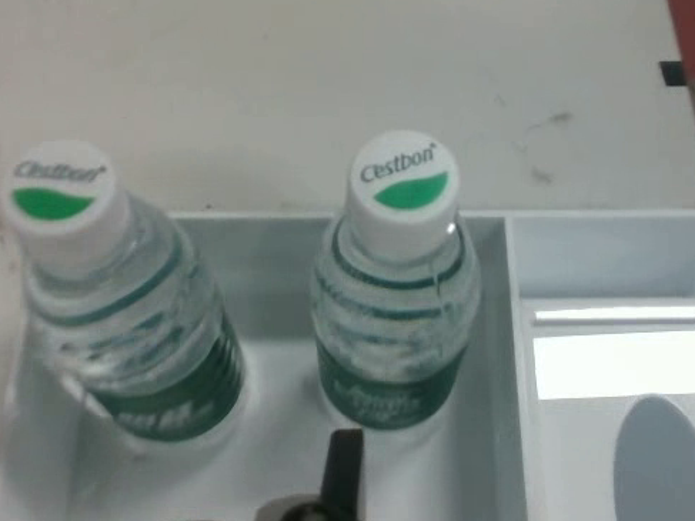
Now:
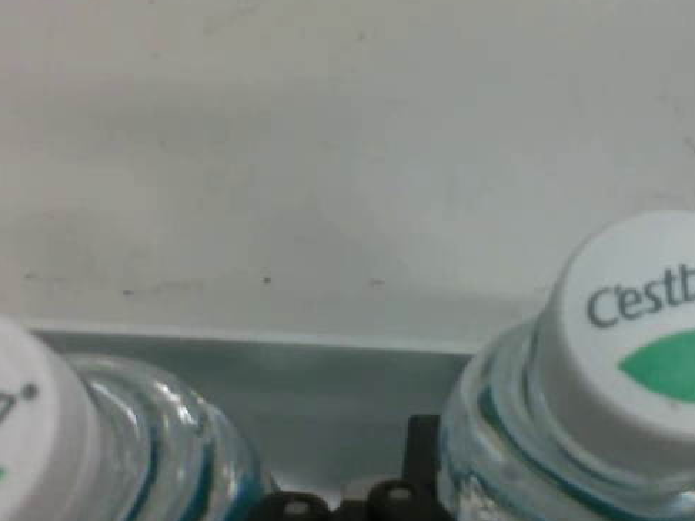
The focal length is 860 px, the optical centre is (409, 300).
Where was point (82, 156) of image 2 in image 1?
[68, 129]
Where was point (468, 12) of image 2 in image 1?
[341, 15]
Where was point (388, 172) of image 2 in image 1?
[289, 128]
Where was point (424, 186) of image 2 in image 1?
[315, 137]
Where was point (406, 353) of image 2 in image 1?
[295, 221]
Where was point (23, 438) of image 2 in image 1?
[102, 186]
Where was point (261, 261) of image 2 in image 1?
[203, 194]
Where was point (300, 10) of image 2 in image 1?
[219, 19]
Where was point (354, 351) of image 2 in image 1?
[263, 223]
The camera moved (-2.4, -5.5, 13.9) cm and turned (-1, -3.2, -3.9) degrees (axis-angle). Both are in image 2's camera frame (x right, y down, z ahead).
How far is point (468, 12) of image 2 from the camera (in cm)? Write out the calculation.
Match in image 1: (341, 15)
Lens distortion: small
Corrected for the turn = (341, 15) rotated by (1, 3.2, 3.9) degrees = (409, -3)
Parallax in x = 409 - 468 = -59 px
Pixels from centre = 409 - 409 = 0 px
Depth = (focal length * move right - pixels from centre * move ahead) / parallax = (860 * (-2.4) - 0 * 13.9) / (-59) = (-2064 - 0) / (-59) = -2064 / (-59) = 35.0 cm
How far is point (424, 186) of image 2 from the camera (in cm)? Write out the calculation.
Match in image 1: (315, 137)
Lens distortion: small
Corrected for the turn = (315, 137) rotated by (1, 3.2, 3.9) degrees = (375, 118)
Parallax in y = 118 - 186 = -68 px
Pixels from centre = 118 - 300 = -182 px
Depth = (focal length * move down - pixels from centre * move ahead) / parallax = (860 * (-5.5) - (-182) * 13.9) / (-68) = (-4730 - (-2529.8)) / (-68) = -2200.2 / (-68) = 32.4 cm
